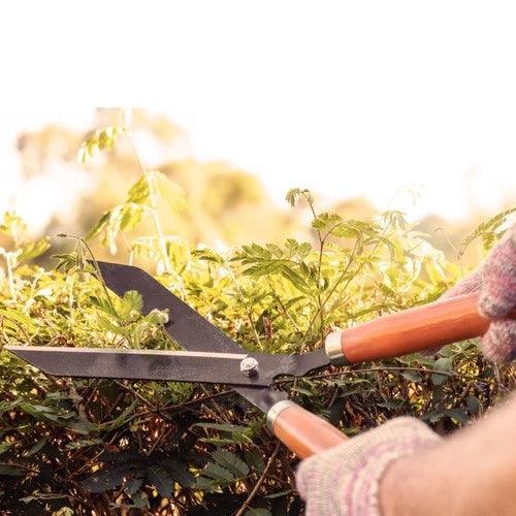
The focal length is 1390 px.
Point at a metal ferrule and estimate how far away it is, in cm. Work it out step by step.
Position in the image: (277, 411)
Opposite edges: (267, 425), (288, 399)
Size in pixels = √((288 - 267)² + (425 - 399)²) = 33 px
Physical size ≈ 2.7 cm
Distance from the camera = focal length · physical size / size in pixels = 1390 · 2.7 / 33 = 113.7 cm
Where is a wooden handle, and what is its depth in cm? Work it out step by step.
Position in the image: (304, 431)
Opposite edges: (273, 419), (339, 444)
Size in pixels = √((339 - 273)² + (444 - 419)²) = 71 px
Physical size ≈ 5.4 cm
Distance from the camera = focal length · physical size / size in pixels = 1390 · 5.4 / 71 = 105.7 cm
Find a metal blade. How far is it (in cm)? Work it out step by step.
Position in the image: (139, 364)
Opposite edges: (5, 348), (271, 377)
Size in pixels = √((271 - 5)² + (377 - 348)²) = 268 px
Physical size ≈ 23.4 cm
Distance from the camera = focal length · physical size / size in pixels = 1390 · 23.4 / 268 = 121.4 cm
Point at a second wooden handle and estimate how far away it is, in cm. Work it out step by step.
Position in the image: (409, 331)
Opposite edges: (326, 350), (512, 315)
Size in pixels = √((512 - 326)² + (350 - 315)²) = 189 px
Physical size ≈ 14.7 cm
Distance from the camera = focal length · physical size / size in pixels = 1390 · 14.7 / 189 = 108.1 cm
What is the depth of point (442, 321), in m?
1.070
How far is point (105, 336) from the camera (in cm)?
139.7
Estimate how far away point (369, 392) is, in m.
1.326
